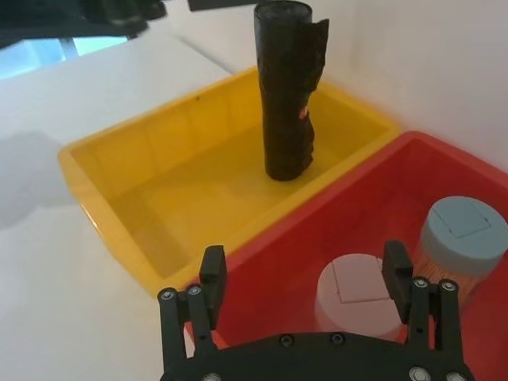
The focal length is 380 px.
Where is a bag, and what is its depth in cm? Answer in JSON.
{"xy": [287, 86], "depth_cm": 29.7}
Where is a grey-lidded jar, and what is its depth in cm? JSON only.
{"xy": [466, 231], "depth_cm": 23.0}
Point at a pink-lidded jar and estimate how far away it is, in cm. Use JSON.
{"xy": [356, 288], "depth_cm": 20.4}
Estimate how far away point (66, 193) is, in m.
0.37
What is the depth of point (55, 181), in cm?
38.2
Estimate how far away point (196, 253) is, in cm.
31.6
